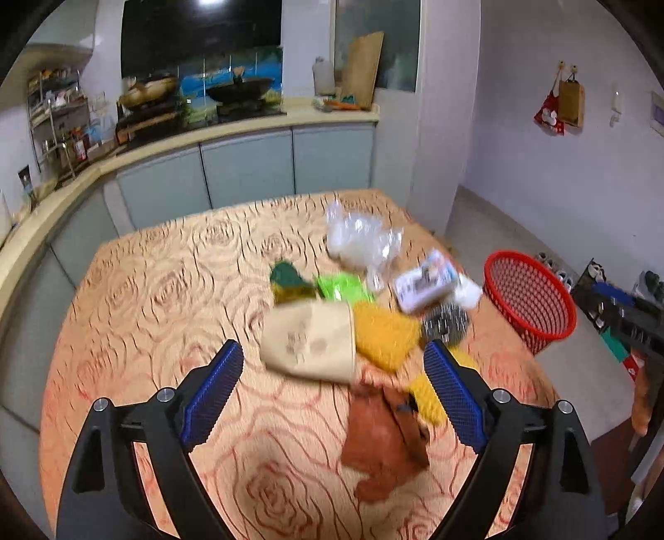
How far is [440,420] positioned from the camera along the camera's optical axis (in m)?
0.188

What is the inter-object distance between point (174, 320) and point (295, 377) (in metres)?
0.169

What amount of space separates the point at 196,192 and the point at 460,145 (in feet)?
3.648

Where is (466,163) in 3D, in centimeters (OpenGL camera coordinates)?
(128.5, 108.0, -203.3)

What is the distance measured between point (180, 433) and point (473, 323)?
12.34 inches

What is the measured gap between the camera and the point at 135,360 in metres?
0.221

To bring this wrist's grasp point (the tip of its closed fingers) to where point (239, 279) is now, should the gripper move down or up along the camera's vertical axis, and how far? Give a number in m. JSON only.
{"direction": "up", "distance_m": 0.031}

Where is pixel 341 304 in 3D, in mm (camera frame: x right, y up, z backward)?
(10, -27, -250)

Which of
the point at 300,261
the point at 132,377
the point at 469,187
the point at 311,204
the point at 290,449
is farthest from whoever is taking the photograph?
the point at 469,187

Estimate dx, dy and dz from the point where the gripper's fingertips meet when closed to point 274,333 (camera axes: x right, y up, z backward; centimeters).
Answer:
(-4.9, -1.5, -8.2)

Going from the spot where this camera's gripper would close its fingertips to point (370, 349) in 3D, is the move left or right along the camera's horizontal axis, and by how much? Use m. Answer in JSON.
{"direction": "right", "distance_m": 0.037}

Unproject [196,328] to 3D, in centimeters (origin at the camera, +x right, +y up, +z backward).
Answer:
(-15.8, -6.1, -26.4)

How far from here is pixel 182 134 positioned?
0.724m

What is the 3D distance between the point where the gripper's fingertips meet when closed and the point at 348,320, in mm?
104

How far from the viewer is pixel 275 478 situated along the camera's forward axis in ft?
0.513

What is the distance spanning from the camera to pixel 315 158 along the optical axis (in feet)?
3.261

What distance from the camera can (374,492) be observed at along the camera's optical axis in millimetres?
135

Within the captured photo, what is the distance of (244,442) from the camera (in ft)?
0.584

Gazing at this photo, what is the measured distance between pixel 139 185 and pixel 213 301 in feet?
2.695

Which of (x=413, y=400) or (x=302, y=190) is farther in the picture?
(x=302, y=190)

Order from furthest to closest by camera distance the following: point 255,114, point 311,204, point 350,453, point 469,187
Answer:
point 469,187, point 255,114, point 311,204, point 350,453

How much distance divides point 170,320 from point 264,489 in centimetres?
22.1

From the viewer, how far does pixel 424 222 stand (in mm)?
1125

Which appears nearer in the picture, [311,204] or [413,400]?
[413,400]

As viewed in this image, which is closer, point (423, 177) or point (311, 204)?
point (311, 204)

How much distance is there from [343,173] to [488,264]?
0.872 meters

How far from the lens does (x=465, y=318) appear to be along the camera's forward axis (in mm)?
240
